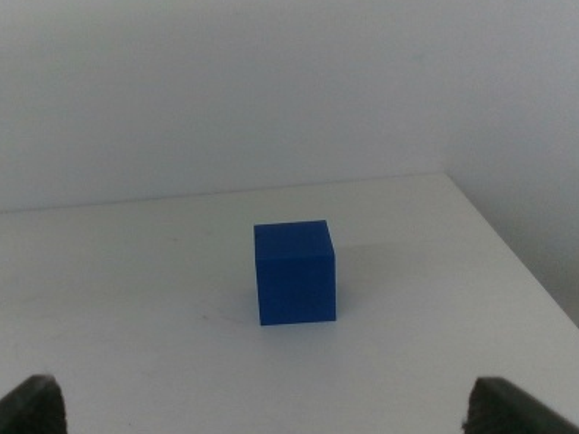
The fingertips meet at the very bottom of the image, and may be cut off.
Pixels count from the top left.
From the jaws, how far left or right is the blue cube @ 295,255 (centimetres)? Right: 3.3 cm
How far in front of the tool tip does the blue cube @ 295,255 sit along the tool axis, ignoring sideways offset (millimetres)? Approximately 296 mm
